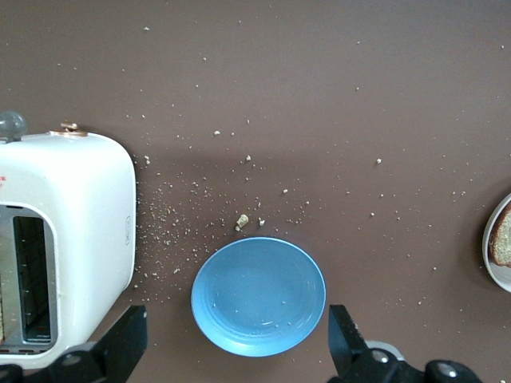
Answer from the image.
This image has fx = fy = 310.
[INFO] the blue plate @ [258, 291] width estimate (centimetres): 19.5
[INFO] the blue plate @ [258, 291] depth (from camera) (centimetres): 46.9
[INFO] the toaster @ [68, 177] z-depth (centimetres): 26.6
